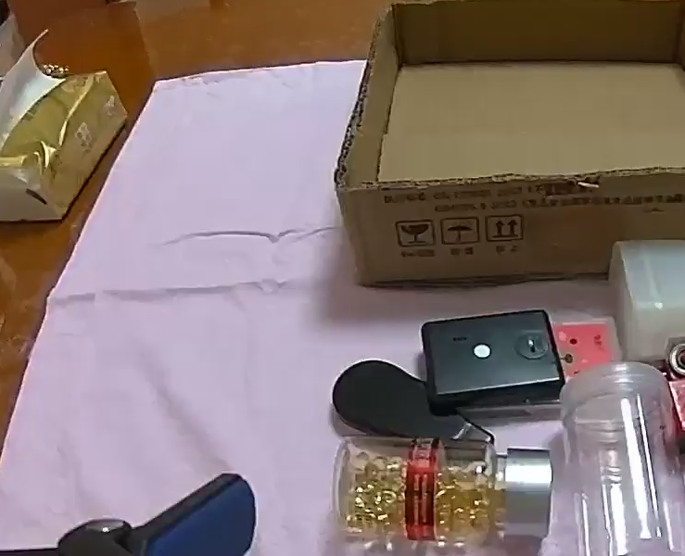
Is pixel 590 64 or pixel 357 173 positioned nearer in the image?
pixel 357 173

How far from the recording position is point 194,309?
426mm

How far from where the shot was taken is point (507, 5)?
0.512 meters

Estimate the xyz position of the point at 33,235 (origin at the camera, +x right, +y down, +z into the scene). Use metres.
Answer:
(-0.251, -0.036, 0.519)

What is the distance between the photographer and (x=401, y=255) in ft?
1.276

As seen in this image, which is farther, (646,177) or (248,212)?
(248,212)

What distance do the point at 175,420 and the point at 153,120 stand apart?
0.320 meters

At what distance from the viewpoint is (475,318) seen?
0.358 m

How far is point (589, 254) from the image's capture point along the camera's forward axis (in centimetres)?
37.0

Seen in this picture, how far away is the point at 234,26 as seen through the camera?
2.313ft

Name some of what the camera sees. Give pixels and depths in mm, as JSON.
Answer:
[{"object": "wooden table", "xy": [230, 9], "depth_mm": 743}]

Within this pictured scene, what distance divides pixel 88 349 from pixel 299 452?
6.54 inches

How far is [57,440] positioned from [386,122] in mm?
310

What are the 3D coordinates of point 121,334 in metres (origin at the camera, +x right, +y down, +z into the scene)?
(-0.141, 0.033, 0.423)

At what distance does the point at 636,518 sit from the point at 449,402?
0.112 metres

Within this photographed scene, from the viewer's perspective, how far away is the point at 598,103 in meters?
0.487

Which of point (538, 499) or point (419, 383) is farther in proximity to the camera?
point (419, 383)

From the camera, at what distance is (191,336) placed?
41.1 cm
